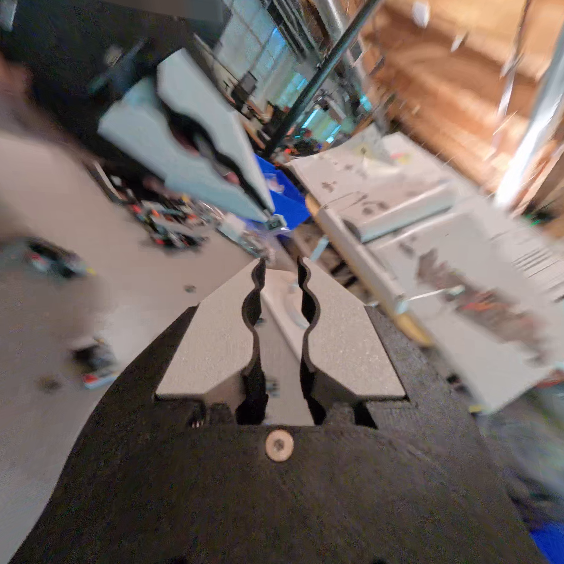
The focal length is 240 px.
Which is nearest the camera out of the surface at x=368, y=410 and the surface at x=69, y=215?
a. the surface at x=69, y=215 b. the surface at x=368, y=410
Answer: b
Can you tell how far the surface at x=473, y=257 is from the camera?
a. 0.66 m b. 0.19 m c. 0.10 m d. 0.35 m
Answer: d
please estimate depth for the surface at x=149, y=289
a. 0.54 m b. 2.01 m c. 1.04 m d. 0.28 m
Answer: d
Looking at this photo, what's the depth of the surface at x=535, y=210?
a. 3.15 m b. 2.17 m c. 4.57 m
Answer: c
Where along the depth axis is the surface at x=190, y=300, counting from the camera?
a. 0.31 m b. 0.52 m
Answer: a
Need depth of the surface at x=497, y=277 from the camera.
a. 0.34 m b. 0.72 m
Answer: a
